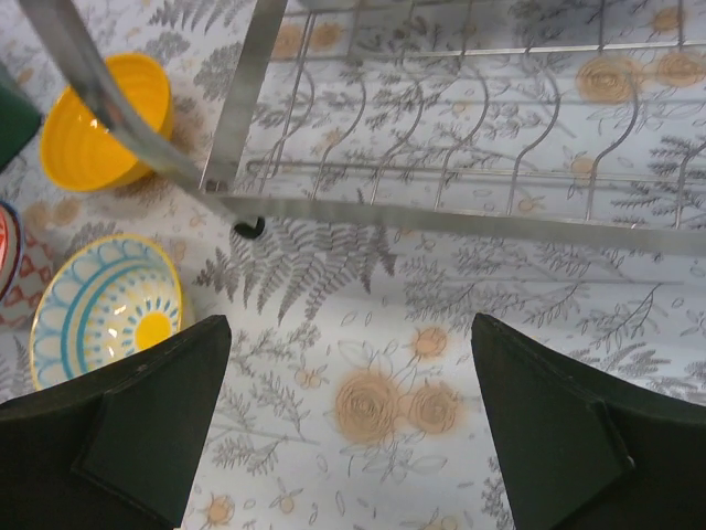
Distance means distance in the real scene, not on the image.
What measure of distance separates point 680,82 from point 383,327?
0.790 feet

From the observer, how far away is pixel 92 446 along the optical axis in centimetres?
7.2

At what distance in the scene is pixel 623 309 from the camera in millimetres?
241

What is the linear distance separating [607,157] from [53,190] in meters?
0.468

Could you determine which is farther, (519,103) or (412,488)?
(519,103)

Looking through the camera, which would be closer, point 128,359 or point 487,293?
point 128,359

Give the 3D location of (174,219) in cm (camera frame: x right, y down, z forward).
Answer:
(-14.7, -4.2, 35.5)

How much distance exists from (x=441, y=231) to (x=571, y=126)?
110 mm

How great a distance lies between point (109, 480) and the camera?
7.7cm

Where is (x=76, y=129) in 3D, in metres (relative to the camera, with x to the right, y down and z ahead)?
(-0.241, -0.122, 0.374)

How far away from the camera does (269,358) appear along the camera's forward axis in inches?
11.64

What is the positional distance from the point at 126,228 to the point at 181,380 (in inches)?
12.12

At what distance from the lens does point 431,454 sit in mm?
249

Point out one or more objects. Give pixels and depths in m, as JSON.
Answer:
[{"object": "yellow-and-blue bowl", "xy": [105, 309], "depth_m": 0.323}]

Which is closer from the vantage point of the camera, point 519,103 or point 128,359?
point 128,359

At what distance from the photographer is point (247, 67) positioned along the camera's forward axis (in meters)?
0.286

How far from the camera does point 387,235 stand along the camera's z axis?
29.6 centimetres

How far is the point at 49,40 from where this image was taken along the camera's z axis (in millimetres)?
178
